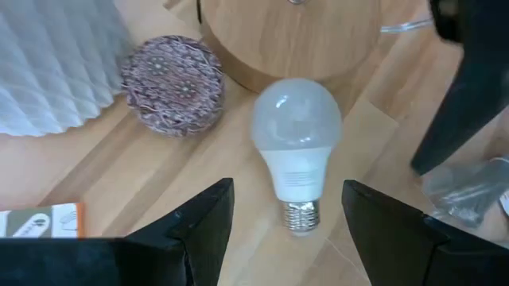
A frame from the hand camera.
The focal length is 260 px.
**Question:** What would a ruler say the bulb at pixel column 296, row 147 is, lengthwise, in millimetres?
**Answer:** Around 85 mm.

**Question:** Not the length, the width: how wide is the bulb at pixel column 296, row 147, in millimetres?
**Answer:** Around 46 mm.

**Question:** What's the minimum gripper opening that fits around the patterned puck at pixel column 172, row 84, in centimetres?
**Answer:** Around 5.9 cm.

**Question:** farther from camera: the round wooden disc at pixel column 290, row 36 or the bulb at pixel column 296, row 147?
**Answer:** The round wooden disc.

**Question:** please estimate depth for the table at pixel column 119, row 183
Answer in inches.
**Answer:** Around 6.7 in.

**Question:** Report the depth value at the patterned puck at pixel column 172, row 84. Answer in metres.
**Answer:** Around 0.153 m.

